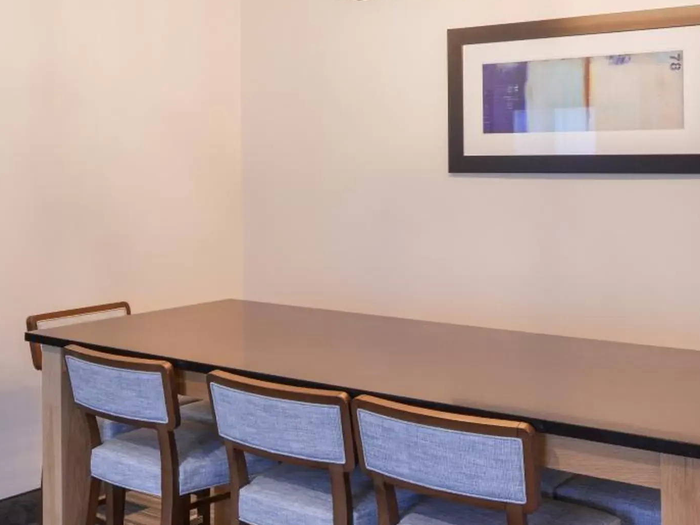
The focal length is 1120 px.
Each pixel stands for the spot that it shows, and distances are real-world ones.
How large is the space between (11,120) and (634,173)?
7.55 ft

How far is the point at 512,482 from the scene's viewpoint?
89.9 inches

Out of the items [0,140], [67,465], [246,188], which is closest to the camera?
[67,465]

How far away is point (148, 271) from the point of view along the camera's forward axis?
191 inches

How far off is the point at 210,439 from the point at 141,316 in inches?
24.5

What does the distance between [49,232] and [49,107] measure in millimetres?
488

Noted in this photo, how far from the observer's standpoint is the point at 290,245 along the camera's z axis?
5.11 meters

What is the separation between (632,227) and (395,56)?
1.24 m

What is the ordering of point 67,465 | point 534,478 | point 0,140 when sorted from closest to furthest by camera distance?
point 534,478
point 67,465
point 0,140

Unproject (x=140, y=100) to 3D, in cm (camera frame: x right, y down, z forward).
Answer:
(-89, -69, 474)

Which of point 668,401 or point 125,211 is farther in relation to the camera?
point 125,211

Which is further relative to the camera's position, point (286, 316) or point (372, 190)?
point (372, 190)

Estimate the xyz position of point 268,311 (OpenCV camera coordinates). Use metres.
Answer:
(-0.28, 0.17, 3.87)

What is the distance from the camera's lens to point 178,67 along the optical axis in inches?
194

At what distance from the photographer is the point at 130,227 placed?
474 centimetres

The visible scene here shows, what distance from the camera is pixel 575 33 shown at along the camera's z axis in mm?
4186

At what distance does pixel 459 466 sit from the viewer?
2335mm

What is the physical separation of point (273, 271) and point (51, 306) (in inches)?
45.4

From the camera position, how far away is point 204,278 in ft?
16.8

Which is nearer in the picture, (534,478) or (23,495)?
(534,478)

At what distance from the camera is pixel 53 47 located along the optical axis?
14.3ft

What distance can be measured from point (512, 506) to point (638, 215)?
206cm

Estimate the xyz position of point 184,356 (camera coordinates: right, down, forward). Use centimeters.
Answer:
(-45, 25, 300)
